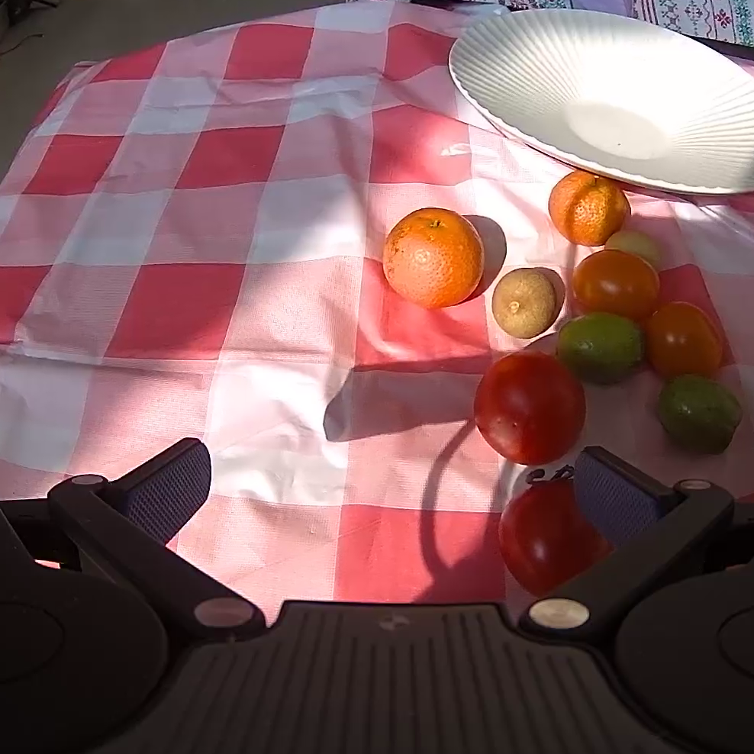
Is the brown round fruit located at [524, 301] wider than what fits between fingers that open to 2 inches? no
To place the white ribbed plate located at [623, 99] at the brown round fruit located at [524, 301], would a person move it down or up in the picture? down
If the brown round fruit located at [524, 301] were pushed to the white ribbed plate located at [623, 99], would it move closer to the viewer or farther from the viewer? farther
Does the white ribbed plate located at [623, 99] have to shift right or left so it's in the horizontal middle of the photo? left
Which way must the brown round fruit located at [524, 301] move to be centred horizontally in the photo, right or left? left
